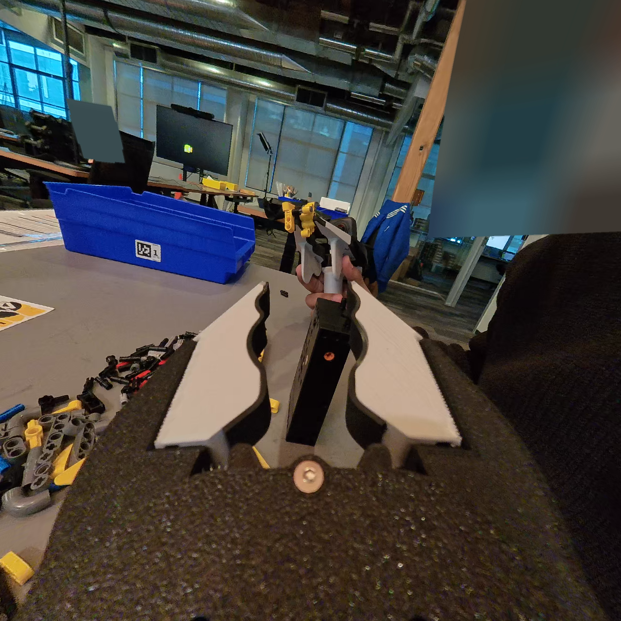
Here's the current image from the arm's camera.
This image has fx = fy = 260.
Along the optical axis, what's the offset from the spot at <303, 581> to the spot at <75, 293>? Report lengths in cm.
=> 28.5 cm
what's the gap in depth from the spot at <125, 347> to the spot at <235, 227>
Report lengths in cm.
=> 35.2 cm
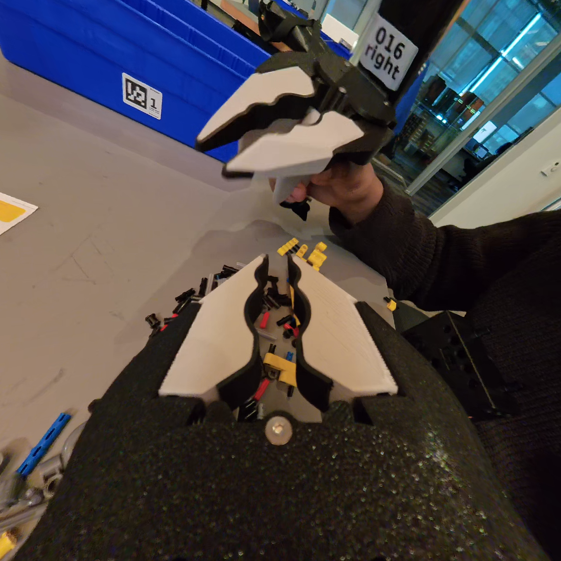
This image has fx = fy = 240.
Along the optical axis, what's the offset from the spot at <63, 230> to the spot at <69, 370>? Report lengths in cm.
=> -4.3 cm
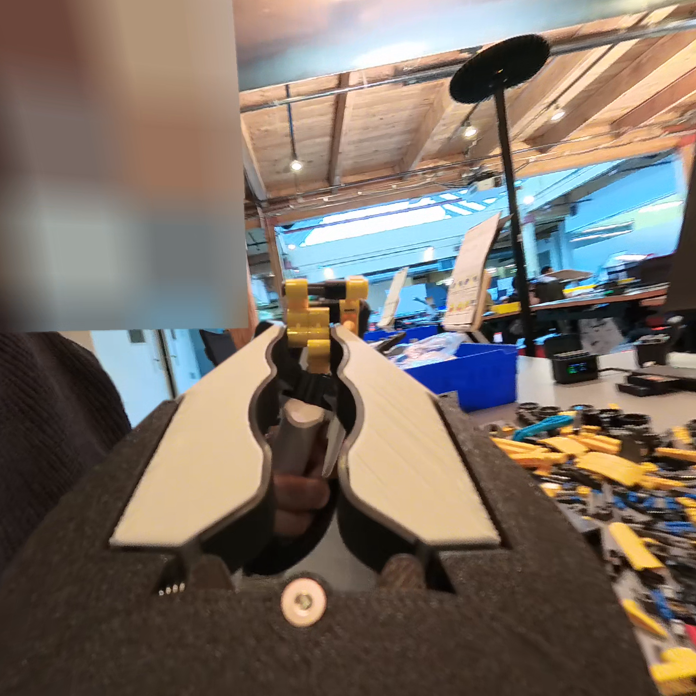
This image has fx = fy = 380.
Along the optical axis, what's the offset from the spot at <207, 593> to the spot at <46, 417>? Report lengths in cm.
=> 17.9 cm
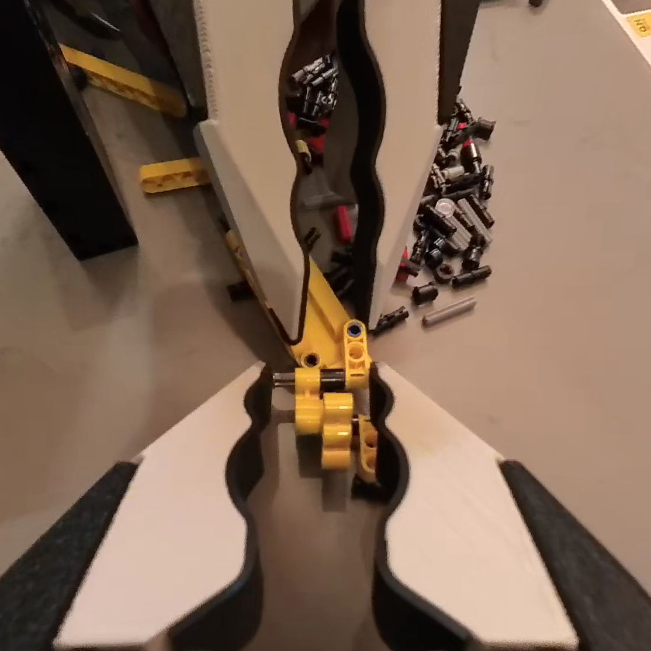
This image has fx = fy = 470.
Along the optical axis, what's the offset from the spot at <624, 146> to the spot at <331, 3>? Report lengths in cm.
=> -7.4 cm
